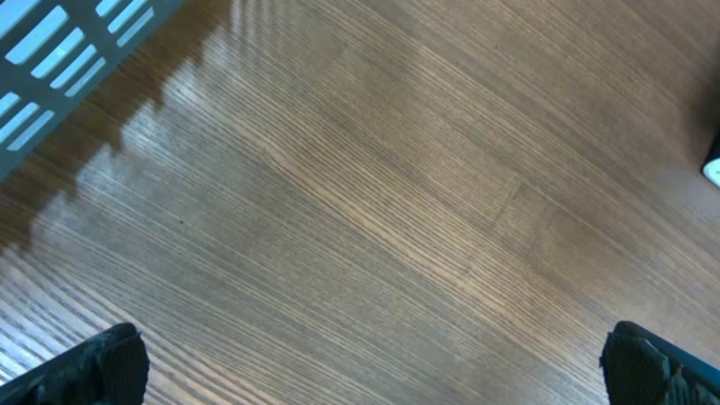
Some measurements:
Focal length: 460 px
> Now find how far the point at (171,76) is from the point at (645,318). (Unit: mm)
396
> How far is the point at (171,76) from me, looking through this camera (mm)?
296
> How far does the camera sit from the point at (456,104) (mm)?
337
